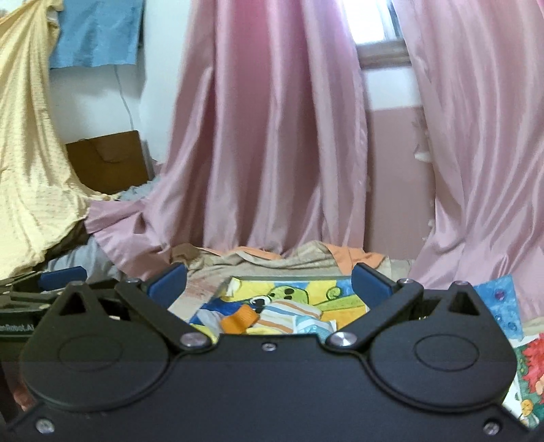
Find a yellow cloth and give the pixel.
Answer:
[31,153]

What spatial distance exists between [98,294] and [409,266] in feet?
2.066

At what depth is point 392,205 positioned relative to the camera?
0.574 metres

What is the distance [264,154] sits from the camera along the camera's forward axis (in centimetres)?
64.3

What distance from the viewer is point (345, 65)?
481 mm

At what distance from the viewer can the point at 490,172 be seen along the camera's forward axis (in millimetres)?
338

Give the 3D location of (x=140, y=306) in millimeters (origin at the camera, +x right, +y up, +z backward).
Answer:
(-43, -26, -70)

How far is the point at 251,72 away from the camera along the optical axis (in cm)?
56.8

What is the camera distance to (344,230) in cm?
56.2

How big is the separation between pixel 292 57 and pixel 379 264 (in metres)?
0.517

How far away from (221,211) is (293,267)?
0.220 metres

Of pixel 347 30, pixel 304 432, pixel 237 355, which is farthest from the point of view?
pixel 347 30

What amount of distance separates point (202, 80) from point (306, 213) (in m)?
0.426

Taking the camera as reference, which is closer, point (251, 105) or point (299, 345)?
point (299, 345)

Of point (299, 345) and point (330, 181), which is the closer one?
point (299, 345)

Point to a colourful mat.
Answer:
[496, 299]

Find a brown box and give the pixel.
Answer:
(105, 160)

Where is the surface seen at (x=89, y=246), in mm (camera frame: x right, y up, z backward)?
(-516, -61, -566)

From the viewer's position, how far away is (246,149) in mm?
606

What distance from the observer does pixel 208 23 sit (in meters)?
0.518
